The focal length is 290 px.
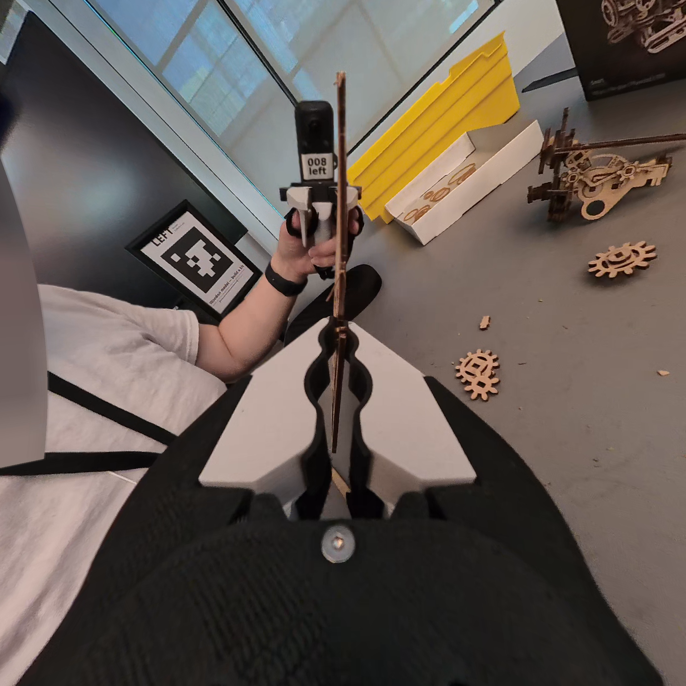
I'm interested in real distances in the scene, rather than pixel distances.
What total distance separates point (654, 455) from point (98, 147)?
1758 mm

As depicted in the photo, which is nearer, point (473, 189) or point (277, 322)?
point (473, 189)

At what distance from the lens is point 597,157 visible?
19.6 cm

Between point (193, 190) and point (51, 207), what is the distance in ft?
1.88

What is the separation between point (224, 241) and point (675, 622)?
1.08 m

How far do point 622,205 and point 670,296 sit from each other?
9.9 cm

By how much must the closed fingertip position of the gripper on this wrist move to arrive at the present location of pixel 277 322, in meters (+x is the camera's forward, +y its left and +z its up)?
(0.326, 0.107, 0.022)

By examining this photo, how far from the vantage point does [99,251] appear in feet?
4.28

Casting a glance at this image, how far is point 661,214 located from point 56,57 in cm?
180.1

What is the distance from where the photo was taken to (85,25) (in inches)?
80.65

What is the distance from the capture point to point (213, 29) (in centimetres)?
214.2

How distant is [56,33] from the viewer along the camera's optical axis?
1.99m

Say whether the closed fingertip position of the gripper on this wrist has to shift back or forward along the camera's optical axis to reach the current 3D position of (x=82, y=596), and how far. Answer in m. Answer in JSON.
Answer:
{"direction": "back", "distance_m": 0.106}

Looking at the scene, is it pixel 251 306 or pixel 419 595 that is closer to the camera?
pixel 419 595

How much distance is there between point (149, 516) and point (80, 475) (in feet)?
0.82

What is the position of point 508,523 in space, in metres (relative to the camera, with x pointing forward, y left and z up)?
(0.056, -0.033, -0.035)

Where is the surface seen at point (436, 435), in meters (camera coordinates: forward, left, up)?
(0.074, -0.024, -0.024)

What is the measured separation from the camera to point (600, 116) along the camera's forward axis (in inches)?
11.73

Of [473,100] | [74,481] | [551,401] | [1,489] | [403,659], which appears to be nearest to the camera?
[403,659]

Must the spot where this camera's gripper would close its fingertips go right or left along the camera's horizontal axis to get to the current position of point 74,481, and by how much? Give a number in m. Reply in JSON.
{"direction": "left", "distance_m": 0.206}

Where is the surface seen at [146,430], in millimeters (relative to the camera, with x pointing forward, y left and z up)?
(277, 189, -84)

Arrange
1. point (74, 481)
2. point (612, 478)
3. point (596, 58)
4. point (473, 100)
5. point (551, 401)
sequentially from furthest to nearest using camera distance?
point (473, 100)
point (596, 58)
point (74, 481)
point (551, 401)
point (612, 478)

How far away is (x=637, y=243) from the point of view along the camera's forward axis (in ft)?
0.59

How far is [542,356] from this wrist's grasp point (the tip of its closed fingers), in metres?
0.13

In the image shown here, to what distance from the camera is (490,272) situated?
0.26m

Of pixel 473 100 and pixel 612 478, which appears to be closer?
pixel 612 478

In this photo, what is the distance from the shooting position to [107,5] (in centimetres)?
205.2
